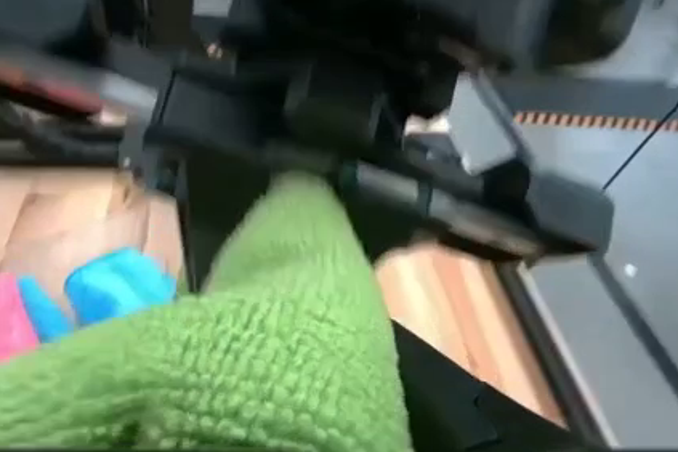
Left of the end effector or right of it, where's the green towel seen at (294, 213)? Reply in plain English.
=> Hmm, left.
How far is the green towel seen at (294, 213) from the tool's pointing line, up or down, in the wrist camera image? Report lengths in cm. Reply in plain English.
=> Roughly 2.5 cm up.
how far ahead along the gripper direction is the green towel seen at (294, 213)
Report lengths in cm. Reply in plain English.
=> Looks like 0.8 cm.
